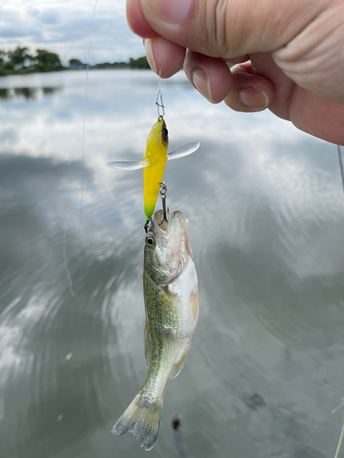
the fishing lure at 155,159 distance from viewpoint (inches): 8
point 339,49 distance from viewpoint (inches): 7
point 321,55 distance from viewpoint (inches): 8
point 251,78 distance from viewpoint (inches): 11
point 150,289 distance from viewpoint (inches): 9
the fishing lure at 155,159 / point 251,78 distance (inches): 5
